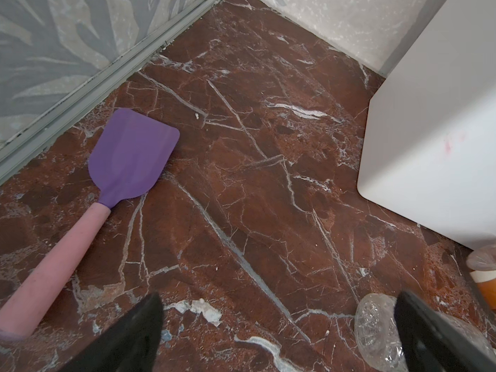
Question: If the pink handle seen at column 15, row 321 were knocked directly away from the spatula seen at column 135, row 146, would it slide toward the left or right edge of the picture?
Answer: left

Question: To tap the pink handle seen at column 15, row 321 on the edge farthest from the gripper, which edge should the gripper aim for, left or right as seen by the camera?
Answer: left

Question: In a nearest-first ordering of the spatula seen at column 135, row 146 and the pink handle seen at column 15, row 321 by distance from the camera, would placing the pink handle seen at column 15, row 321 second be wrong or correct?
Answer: wrong

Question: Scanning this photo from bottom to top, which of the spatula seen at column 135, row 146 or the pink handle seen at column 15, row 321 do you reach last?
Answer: the spatula

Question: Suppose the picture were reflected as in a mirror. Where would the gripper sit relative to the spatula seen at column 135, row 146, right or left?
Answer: left

